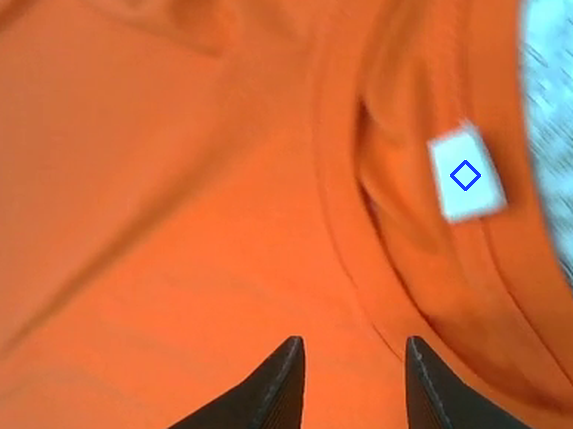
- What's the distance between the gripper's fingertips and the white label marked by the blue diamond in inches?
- It measures 2.8 inches.
